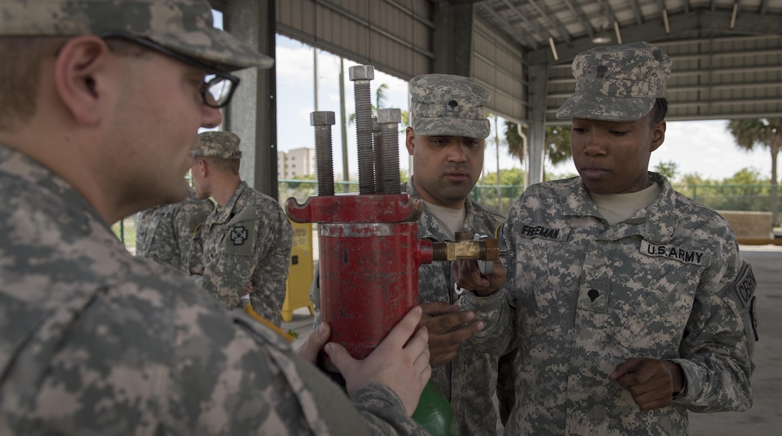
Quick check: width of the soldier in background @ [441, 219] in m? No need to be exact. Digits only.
0.4
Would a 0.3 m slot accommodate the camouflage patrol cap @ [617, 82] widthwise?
Yes.
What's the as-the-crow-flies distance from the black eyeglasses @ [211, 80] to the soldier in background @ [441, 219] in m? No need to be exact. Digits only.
0.9
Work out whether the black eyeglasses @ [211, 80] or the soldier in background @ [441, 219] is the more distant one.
soldier in background
